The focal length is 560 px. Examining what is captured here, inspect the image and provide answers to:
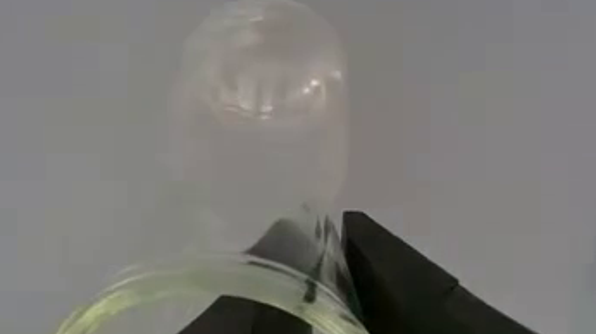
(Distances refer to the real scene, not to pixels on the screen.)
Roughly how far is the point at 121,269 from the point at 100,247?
1.4 centimetres

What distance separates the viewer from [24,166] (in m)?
0.248

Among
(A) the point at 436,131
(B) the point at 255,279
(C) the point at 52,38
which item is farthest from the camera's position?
(A) the point at 436,131

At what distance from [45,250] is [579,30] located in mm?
277

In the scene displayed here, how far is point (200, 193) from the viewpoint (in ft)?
0.848

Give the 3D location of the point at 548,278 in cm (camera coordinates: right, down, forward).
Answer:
(12.5, 5.5, 28.7)

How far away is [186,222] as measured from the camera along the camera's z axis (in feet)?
0.851

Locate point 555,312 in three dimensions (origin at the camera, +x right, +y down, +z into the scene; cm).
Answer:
(12.9, 7.3, 28.9)

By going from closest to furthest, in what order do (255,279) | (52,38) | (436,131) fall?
1. (255,279)
2. (52,38)
3. (436,131)

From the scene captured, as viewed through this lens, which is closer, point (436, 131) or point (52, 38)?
point (52, 38)

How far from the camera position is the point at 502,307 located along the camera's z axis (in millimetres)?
286

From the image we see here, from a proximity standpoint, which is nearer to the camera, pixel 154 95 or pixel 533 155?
pixel 154 95

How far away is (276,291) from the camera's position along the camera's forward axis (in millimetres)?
73

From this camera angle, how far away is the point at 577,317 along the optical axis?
29.1cm

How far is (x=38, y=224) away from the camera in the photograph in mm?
252

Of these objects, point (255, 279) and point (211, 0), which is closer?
point (255, 279)

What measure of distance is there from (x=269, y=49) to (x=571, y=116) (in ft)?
0.502

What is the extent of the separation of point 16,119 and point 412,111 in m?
0.184

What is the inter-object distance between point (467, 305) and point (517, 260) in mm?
232

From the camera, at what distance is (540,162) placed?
281mm

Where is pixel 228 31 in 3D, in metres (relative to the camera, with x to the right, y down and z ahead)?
(-0.033, -0.063, 0.254)

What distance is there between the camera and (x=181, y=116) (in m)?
0.255

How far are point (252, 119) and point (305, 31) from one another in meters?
0.048
